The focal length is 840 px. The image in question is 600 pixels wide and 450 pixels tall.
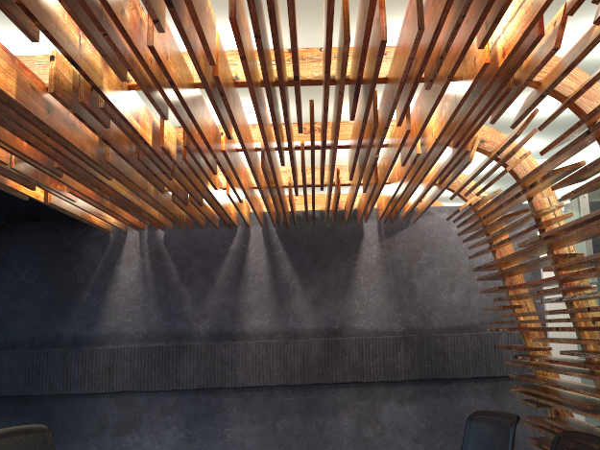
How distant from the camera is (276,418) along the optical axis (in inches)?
354

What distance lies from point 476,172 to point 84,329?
16.2 feet

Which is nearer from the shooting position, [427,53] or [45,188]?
[427,53]

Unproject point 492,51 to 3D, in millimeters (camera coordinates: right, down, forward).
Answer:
(867, -778, 3700)

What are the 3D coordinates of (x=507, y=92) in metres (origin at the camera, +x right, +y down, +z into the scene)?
(1.01, -0.64, 4.03)

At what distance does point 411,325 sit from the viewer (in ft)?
29.8

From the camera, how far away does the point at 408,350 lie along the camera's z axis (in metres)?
9.02

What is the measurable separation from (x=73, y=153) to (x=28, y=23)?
86.1 inches

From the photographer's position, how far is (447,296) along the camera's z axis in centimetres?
911

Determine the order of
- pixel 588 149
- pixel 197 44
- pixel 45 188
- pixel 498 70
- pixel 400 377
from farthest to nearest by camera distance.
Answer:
pixel 400 377
pixel 588 149
pixel 45 188
pixel 498 70
pixel 197 44

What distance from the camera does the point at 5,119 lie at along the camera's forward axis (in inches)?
173

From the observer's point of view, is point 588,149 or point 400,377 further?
point 400,377

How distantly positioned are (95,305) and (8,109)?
5171mm

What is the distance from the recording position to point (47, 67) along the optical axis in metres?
4.36

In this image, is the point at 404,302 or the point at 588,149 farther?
the point at 404,302

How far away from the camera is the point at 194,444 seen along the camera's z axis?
354 inches

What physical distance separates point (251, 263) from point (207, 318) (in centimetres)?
72

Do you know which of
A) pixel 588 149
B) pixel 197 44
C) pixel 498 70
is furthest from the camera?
pixel 588 149

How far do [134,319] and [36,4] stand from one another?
654cm

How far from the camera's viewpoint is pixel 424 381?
9.01 metres

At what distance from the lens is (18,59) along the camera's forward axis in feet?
12.9

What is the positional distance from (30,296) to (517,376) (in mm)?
5059

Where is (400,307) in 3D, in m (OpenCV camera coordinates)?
(1.07, 0.86, 9.10)
